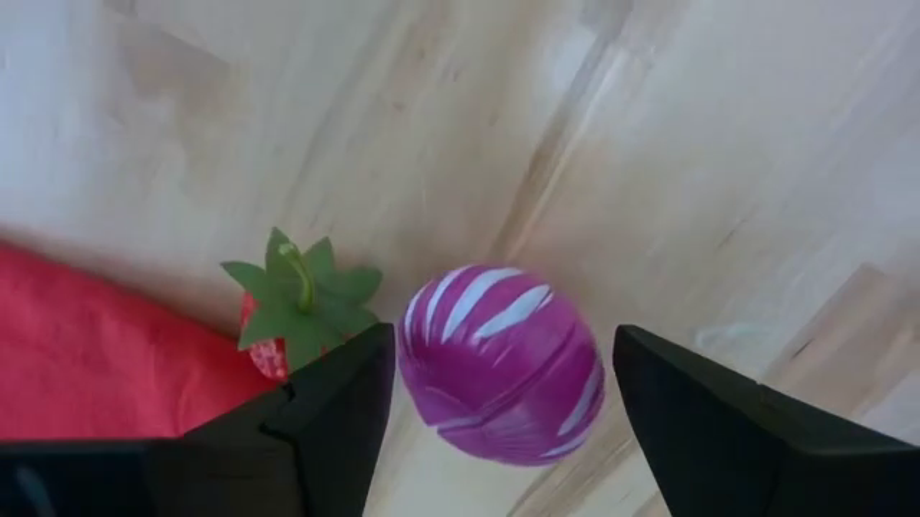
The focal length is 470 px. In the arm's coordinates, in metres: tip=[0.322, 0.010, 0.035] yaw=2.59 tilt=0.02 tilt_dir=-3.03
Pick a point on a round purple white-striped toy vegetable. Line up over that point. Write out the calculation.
Round purple white-striped toy vegetable: at (496, 362)
Where the gripper would land: (506, 344)
Offset right in the image ≈ -0.002 m
Offset up in the image ≈ -0.002 m
Image right, in the arm's axes = (cos(yaw), sin(yaw)) = (cos(2.59), sin(2.59)) = (-0.852, 0.524)
Image up, in the arm's axes = (-sin(yaw), cos(yaw)) = (-0.524, -0.852)
Move = offset right × image right + offset up × image up = -0.002 × (-0.852, 0.524) + (-0.002) × (-0.524, -0.852) = (0.003, 0.001) m
Goal = tip + move = (0.322, 0.010) + (0.003, 0.001) = (0.325, 0.011) m
Length of the move = √(0.003² + 0.001²) = 0.003 m
Lined up before the move (within 0.02 m)? 0.003 < 0.02, so yes
